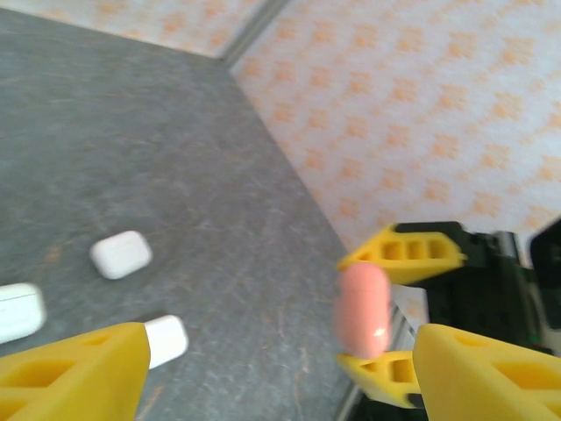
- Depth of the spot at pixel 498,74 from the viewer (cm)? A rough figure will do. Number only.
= 63
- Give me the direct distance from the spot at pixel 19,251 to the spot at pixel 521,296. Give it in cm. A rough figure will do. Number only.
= 39
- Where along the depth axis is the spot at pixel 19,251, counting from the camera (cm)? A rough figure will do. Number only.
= 32
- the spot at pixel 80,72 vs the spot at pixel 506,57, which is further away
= spot at pixel 506,57
